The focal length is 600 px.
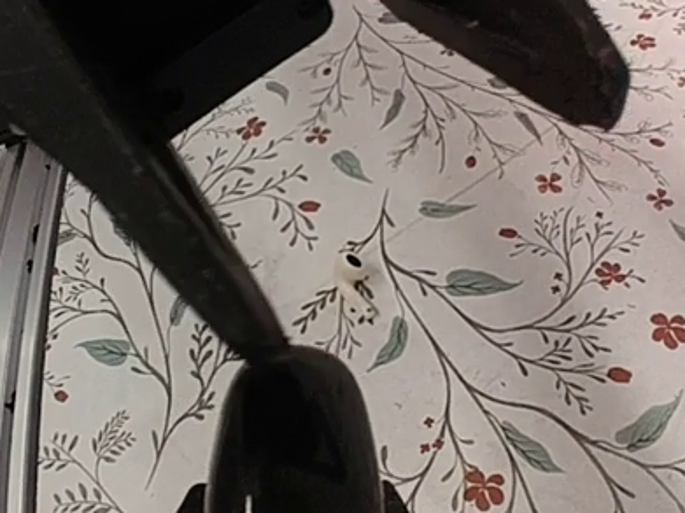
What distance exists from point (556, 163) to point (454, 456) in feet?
0.495

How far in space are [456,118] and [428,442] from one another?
0.178 m

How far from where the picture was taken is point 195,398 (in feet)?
0.808

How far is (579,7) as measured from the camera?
0.073 m

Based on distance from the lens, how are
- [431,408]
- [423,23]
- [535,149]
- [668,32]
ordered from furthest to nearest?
[668,32] > [535,149] > [431,408] > [423,23]

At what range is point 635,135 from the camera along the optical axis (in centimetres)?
27.8

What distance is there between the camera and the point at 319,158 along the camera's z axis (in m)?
0.321

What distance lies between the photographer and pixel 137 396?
0.253m

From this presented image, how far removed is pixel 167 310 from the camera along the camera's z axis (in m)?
0.279

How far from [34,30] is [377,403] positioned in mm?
188

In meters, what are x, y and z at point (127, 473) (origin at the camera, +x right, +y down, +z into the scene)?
(-0.088, 0.093, 0.229)

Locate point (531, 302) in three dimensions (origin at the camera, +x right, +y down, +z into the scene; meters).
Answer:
(0.078, 0.019, 0.239)

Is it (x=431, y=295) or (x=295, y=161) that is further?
(x=295, y=161)

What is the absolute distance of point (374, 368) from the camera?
23.7 cm

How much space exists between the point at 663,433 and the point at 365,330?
0.418ft

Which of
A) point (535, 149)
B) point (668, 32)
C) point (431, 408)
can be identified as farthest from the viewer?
point (668, 32)

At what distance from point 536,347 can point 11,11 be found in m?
0.210

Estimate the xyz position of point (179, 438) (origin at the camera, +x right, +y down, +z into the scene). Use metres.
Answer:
(-0.066, 0.077, 0.236)

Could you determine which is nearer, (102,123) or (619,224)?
(102,123)

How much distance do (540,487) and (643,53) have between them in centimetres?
25.7

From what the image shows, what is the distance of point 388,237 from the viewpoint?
0.277 m

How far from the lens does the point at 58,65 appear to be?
0.238 ft

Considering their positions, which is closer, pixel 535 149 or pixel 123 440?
pixel 123 440
